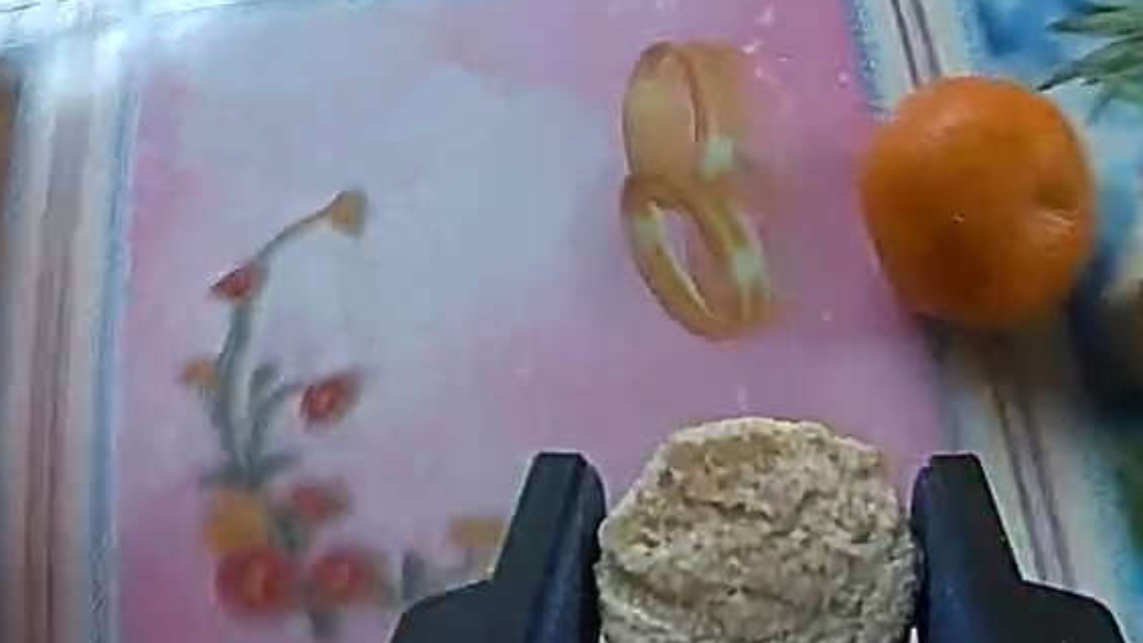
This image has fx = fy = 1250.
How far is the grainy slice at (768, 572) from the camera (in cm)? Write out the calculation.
Real size: about 2.8 cm
Edges: (598, 572), (917, 572)
Size in pixels = 917 - 598 = 319 px
Depth = focal length * real size / size in pixels = 1250 * 2.8 / 319 = 11.0 cm
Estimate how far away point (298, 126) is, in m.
0.20
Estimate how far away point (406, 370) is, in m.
0.18
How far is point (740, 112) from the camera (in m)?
0.21
